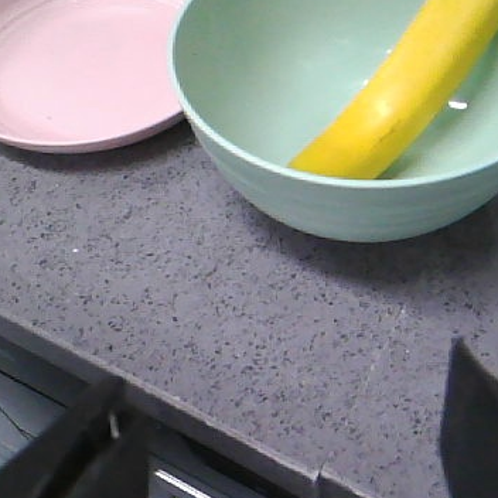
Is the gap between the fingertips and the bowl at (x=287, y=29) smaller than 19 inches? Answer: Yes
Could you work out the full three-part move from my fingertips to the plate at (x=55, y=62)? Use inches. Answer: 6.2 to the left, 0.4 up, 15.5 forward
